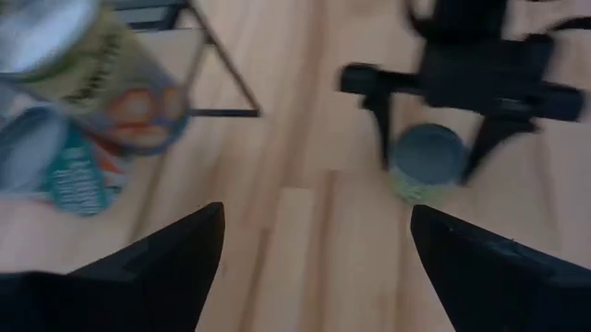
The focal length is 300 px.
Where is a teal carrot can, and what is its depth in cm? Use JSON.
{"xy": [428, 151], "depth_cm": 27.4}
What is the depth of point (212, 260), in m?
0.09
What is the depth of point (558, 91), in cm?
20.7
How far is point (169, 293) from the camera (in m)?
0.07
